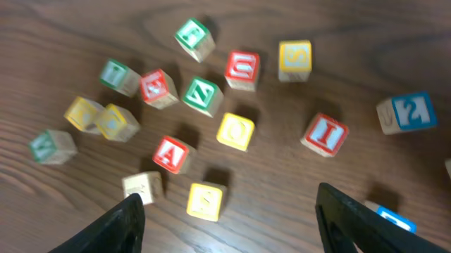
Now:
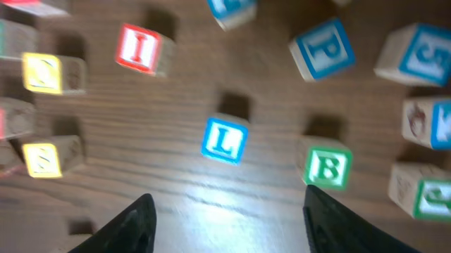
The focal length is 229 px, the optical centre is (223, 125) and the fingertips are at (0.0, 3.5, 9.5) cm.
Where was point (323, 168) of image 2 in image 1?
out of view
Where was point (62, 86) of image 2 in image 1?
[247, 145]
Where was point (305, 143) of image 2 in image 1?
out of view
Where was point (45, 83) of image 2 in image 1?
[234, 139]
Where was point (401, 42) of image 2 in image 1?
out of view
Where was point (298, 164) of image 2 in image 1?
out of view
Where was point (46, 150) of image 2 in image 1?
[212, 194]
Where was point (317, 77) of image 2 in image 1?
out of view
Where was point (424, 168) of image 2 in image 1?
out of view
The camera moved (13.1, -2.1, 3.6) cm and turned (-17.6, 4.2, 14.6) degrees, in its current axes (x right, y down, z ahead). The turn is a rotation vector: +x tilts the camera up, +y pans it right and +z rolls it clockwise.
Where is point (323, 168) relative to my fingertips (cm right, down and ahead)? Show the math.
Match in image 1: out of view, so can't triangulate
Estimated depth ≈ 16.5 cm
Right of the camera = (x - centre x) × depth / focal length = (323 - 223) × 16.5 / 229 = 7.2 cm
Down from the camera = (y - centre y) × depth / focal length = (168 - 125) × 16.5 / 229 = 3.1 cm
From the fingertips = (right, down, depth) - fingertips = (7.2, 3.1, 16.5) - (0.0, 3.5, 9.5) = (7.2, -0.4, 7.0) cm
Between the fingers? no
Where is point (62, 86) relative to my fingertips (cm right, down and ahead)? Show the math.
Match in image 1: (247, 145)
Lens distortion: small
Without the rotation = (247, 145) rotated by (17.6, -4.2, -14.6) degrees = (226, 70)
Shift in x = 226 - 62 = 164 px
Pixels from centre = 226 - 223 = 3 px
Depth = (focal length × move right - pixels from centre × move ahead) / shift = (229 × 13.1 - 3 × 3.6) / 164 = (2999.9 - 10.8) / 164 = 2989.1 / 164 = 18.2 cm
Right of the camera = (x - centre x) × depth / focal length = (62 - 223) × 18.2 / 229 = -12.8 cm
Down from the camera = (y - centre y) × depth / focal length = (86 - 125) × 18.2 / 229 = -3.1 cm
From the fingertips = (right, down, depth) - fingertips = (-12.8, -3.1, 18.2) - (0.0, 3.5, 9.5) = (-12.8, -6.6, 8.7) cm
Between the fingers? no
